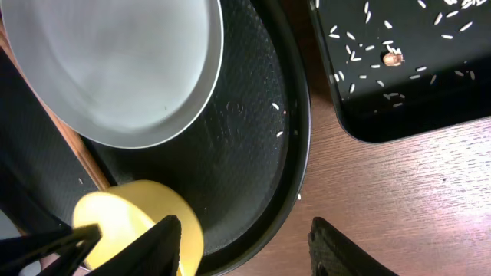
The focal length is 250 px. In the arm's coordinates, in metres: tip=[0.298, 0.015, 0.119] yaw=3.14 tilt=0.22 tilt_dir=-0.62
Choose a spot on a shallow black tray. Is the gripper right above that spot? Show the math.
Shallow black tray: pixel (449, 103)
Spot straight below the gripper: (270, 135)
Gap right in the image ~ 0.123 m
Gap up in the image ~ 0.033 m
Image right, in the arm's axes = (cos(yaw), sin(yaw)) = (cos(3.14), sin(3.14)) = (-1.000, 0.002)
Image up, in the arm's axes = (-sin(yaw), cos(yaw)) = (-0.002, -1.000)
Move = gap right * image right + gap up * image up = 0.123 * (-1.000, 0.002) + 0.033 * (-0.002, -1.000) = (-0.123, -0.033) m
Goal = tip + move = (0.298, 0.015) + (-0.123, -0.033) = (0.175, -0.018) m
Length of the move = sqrt((-0.123)**2 + (-0.033)**2) = 0.127 m
Lined up (within 0.02 m)? 0.127 >= 0.02, so no
